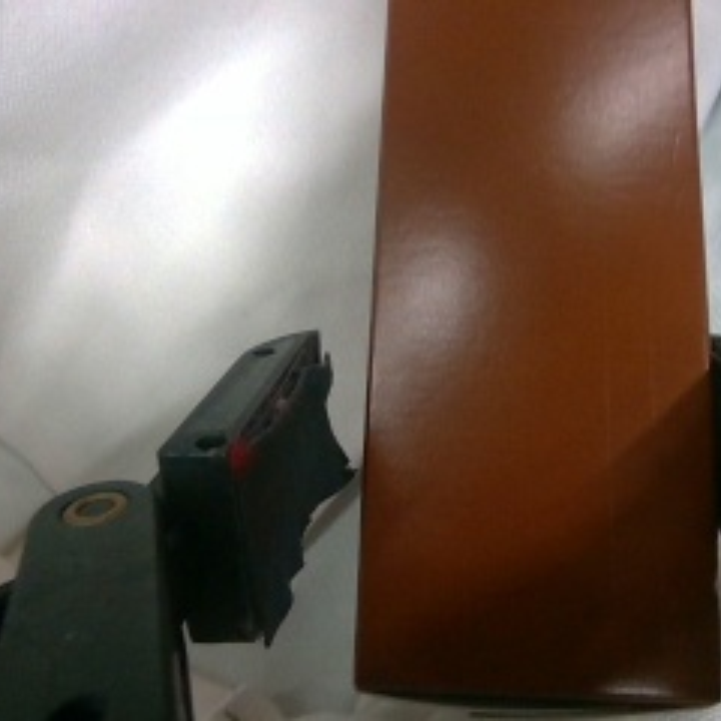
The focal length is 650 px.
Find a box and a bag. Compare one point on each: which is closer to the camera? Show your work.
Box: pixel (542, 346), depth ≈ 8.3 cm
Bag: pixel (85, 193), depth ≈ 14.6 cm
Compare the depths: 8.3 < 14.6
Closer to the camera: box
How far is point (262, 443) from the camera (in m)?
0.078
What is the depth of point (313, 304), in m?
0.160
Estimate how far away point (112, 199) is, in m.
0.149
